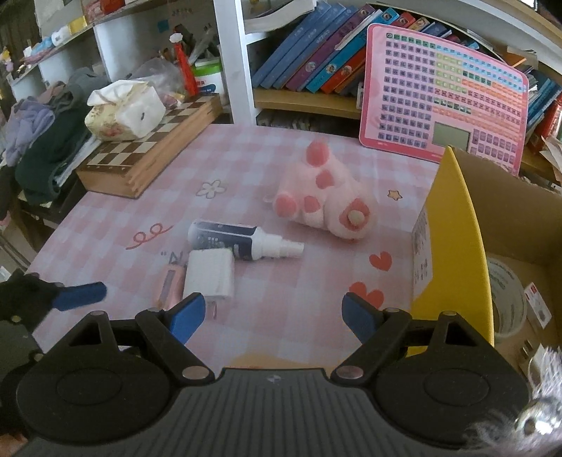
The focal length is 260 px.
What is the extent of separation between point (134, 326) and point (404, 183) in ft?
1.170

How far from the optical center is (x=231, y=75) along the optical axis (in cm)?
39.2

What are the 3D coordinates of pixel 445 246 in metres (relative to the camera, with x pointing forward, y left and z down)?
(0.165, -0.129, 0.009)

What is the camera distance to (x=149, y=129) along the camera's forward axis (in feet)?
1.245

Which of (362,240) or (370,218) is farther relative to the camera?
(362,240)

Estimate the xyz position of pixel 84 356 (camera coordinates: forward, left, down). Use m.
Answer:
(0.051, 0.050, 0.032)

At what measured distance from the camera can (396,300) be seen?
0.728ft

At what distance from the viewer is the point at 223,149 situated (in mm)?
409

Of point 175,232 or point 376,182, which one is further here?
point 376,182

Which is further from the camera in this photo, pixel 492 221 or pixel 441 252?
pixel 492 221

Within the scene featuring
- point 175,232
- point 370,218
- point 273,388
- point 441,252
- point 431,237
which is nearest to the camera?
point 273,388

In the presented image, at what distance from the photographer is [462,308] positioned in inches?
4.62

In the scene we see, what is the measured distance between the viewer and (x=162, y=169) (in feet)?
1.246

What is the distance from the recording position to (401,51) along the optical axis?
0.298 meters

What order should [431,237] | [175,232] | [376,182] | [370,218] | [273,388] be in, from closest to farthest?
1. [273,388]
2. [431,237]
3. [370,218]
4. [175,232]
5. [376,182]

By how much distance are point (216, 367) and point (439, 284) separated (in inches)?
7.40

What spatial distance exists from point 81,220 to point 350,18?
55.4 cm

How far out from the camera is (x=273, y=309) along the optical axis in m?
0.229

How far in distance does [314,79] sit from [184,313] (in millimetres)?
478

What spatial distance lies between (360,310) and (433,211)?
0.518ft

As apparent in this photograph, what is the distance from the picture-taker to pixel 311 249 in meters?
0.269

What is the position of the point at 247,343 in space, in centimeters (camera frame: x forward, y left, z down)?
(20.9, 2.1, 9.2)

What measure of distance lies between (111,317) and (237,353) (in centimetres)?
14.1
